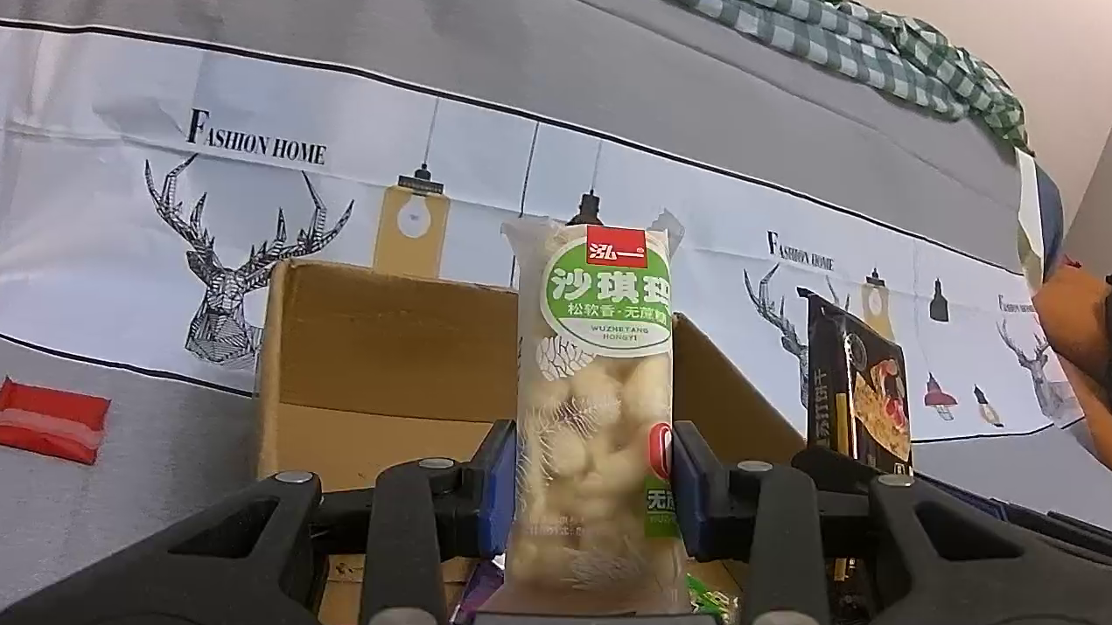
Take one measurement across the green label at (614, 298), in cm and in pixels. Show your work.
Real span ≈ 3.2 cm
Opposite edges: (543, 298), (669, 298)
Apparent span = 669 − 543 = 126 px
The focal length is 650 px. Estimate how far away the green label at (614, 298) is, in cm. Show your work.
Distance = focal length × real span ÷ apparent span = 650 × 3.2 ÷ 126 = 16.5 cm
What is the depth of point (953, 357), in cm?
89.1
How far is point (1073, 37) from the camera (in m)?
1.259
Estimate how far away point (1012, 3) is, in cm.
110.0
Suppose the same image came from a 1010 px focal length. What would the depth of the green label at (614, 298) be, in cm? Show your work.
Distance = focal length × real span ÷ apparent span = 1010 × 3.2 ÷ 126 = 25.7 cm
